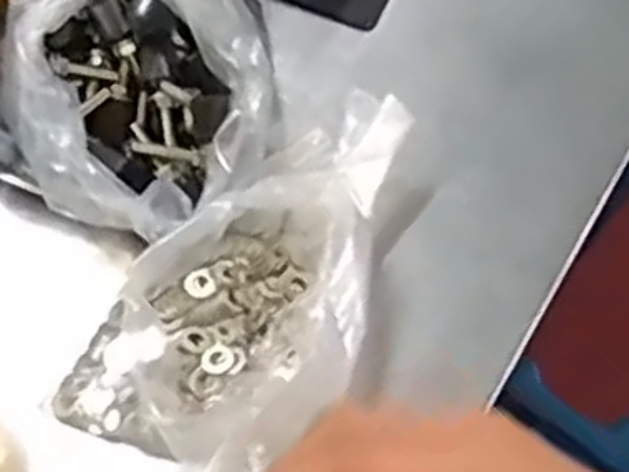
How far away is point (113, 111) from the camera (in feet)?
1.353

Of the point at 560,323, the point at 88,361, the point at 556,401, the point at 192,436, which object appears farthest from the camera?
the point at 560,323

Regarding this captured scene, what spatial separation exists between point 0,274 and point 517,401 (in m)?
0.280

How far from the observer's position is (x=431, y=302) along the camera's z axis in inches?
15.37

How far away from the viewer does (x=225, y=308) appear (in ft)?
1.247

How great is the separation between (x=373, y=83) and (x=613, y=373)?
0.531m

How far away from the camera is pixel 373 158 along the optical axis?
1.241ft

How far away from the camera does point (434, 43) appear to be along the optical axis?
1.487ft

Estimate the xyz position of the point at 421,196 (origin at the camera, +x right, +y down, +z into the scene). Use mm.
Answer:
(43, -16, 412)

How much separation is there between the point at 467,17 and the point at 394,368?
175mm

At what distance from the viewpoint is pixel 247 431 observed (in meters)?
0.330

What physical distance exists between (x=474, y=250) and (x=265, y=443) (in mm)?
124

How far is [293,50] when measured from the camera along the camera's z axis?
446mm

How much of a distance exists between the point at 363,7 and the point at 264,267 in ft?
0.460

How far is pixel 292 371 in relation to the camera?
33.3cm

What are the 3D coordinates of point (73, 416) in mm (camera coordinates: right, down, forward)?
(-87, 65, 364)

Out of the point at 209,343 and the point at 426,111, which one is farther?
the point at 426,111

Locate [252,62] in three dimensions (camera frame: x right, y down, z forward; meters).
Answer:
(-0.023, -0.063, 0.382)

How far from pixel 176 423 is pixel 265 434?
0.096 ft

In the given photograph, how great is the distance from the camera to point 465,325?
15.01 inches

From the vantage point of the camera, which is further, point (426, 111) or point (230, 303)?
point (426, 111)

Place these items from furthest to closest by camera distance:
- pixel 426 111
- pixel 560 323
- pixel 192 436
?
pixel 560 323
pixel 426 111
pixel 192 436

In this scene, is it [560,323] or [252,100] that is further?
[560,323]
